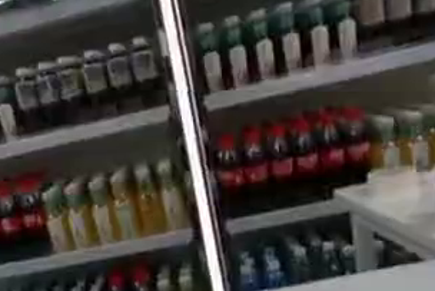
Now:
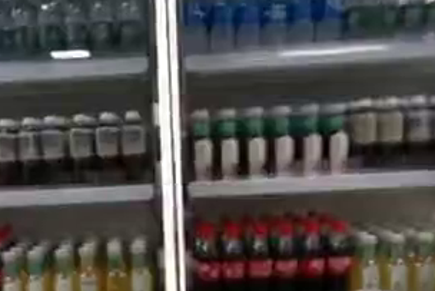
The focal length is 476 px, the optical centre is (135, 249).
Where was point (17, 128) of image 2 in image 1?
[34, 74]
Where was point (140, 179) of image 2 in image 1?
[156, 102]
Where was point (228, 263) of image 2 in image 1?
[251, 168]
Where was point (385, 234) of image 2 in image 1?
[402, 114]
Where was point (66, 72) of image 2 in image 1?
[70, 10]
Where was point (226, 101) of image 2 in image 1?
[230, 8]
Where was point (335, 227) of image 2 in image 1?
[351, 116]
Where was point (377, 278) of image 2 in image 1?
[398, 158]
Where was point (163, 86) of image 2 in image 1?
[166, 6]
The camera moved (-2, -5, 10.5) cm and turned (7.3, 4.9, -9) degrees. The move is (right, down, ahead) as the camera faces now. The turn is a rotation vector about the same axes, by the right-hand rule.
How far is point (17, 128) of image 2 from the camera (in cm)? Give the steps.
Same point in image 1: (34, 74)
Lens distortion: small
Corrected for the turn = (34, 74) rotated by (-7.3, -4.9, 9) degrees = (19, 121)
Shift in y = 121 − 128 = -7 px, too small to triangulate
Depth ≈ 133.0 cm
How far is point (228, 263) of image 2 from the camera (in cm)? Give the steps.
Same point in image 1: (251, 168)
Lens distortion: small
Corrected for the turn = (251, 168) rotated by (-7.3, -4.9, 9) degrees = (214, 245)
Shift in y = 245 − 263 = -18 px
Pixels from centre = 245 − 249 = -4 px
Depth = (focal length × move down − pixels from centre × move ahead) / shift = (476 × (-5) − (-4) × 10.5) / (-18) = (-2380 − (-42)) / (-18) = -2338 / (-18) = 129.9 cm
